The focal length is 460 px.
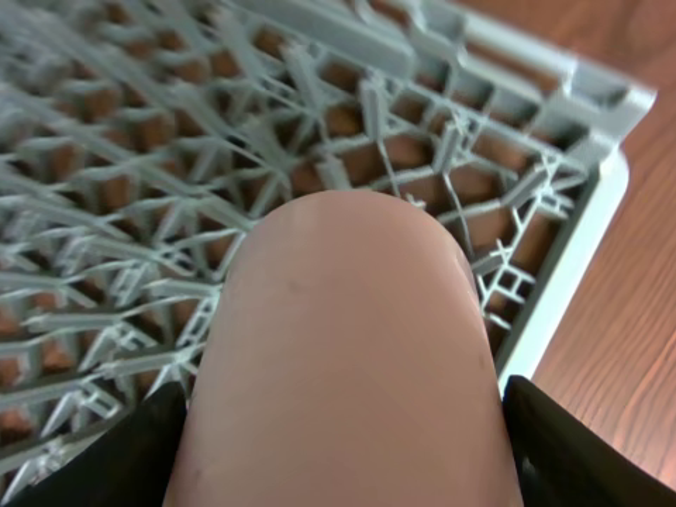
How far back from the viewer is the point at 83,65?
37.0cm

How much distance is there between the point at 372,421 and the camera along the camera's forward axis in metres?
0.068

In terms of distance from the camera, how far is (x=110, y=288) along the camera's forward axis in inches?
13.42

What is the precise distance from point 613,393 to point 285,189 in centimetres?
27.1

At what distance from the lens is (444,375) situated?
0.252 ft

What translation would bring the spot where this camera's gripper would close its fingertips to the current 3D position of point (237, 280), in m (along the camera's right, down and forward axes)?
(-0.024, -0.028, 0.004)

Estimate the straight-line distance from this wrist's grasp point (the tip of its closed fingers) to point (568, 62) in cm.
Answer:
23.5

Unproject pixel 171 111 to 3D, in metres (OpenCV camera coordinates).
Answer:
(-0.129, -0.110, 0.356)

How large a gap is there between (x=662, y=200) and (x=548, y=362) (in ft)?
0.472

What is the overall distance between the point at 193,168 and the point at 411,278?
0.294 meters

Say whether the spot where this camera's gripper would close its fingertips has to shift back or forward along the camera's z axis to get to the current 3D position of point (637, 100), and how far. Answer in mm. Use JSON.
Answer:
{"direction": "forward", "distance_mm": 140}

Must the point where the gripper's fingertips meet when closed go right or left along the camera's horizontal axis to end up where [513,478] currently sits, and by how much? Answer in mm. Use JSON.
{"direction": "right", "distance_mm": 29}

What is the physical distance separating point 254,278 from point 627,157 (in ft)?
1.098

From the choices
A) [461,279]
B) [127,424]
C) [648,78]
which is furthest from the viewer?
[648,78]

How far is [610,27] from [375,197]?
346 millimetres

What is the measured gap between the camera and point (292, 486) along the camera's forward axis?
64 mm

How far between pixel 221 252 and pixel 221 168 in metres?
0.064

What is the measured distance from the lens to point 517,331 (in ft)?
0.968

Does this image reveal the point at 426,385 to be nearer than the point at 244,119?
Yes

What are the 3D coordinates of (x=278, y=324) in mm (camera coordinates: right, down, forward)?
(-11, 13, 82)

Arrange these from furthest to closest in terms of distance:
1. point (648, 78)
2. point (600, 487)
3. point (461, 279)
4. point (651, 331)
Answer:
point (648, 78), point (651, 331), point (461, 279), point (600, 487)

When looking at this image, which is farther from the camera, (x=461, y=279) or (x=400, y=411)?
(x=461, y=279)

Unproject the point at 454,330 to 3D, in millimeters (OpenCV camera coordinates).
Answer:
(22, 14, 85)

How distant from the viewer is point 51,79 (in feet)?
1.220

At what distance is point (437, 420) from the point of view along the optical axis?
0.071 m

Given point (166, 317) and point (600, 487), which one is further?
point (166, 317)

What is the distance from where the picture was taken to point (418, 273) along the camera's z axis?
0.091 m
